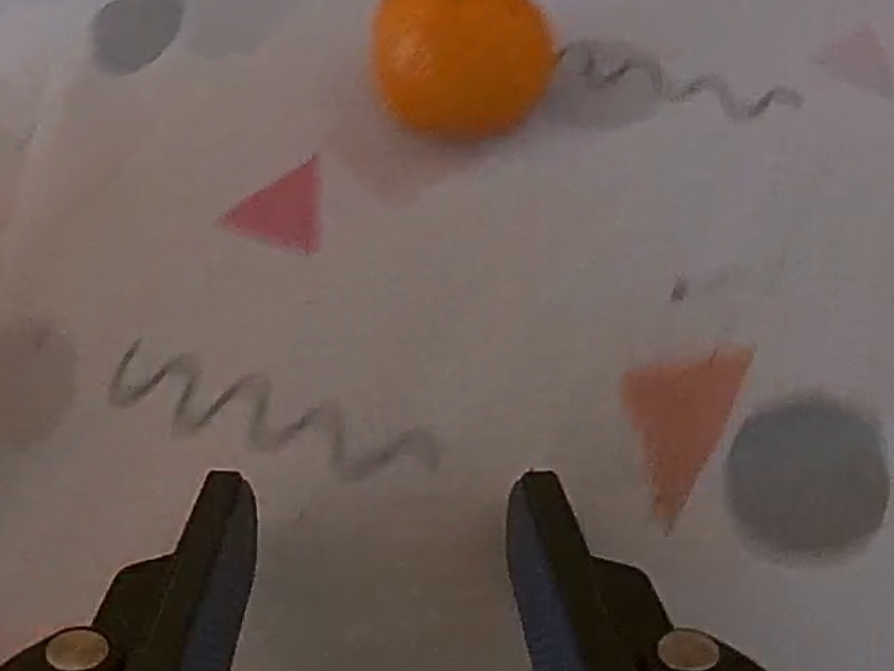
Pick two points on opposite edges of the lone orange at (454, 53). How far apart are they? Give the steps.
Real size ≈ 4.1 cm
Edges: (370, 60), (556, 45)
Apparent size = √((556 − 370)² + (60 − 45)²) = 187 px
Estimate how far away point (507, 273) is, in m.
0.16
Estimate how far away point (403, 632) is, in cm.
12.0
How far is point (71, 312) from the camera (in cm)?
17.1
